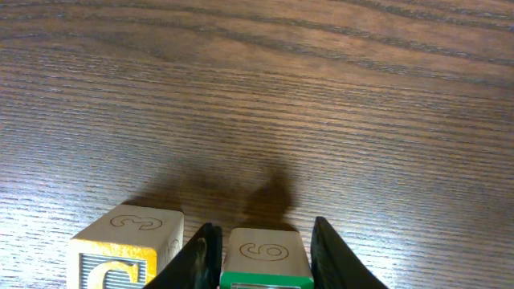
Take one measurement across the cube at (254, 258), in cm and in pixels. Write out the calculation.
Actual size ≈ 2.8 cm
Opposite edges: (225, 258), (307, 258)
Apparent size = 307 − 225 = 82 px
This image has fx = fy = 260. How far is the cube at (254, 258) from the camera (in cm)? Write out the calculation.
Depth = focal length × actual size ÷ apparent size = 260 × 2.8 ÷ 82 = 8.9 cm
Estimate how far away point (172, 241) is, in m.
0.098
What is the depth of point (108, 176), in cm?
11.2
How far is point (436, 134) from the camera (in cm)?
10.6
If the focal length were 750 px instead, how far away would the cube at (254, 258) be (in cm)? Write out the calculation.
Depth = focal length × actual size ÷ apparent size = 750 × 2.8 ÷ 82 = 25.6 cm
